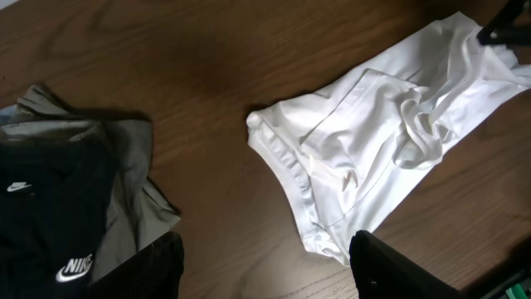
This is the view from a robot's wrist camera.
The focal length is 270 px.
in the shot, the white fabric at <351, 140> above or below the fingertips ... Above.
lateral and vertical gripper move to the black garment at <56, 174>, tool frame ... 22.9 cm left / 7.9 cm down.
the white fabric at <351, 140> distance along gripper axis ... 28.6 cm.
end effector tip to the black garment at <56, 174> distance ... 30.0 cm.
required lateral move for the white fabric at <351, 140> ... Right.
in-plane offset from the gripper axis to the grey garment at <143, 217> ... 16.6 cm left / 16.7 cm down.
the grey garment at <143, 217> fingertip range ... 31.7 cm.
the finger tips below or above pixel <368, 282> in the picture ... Above.
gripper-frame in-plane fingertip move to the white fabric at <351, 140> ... 12.2 cm right / 8.8 cm down.
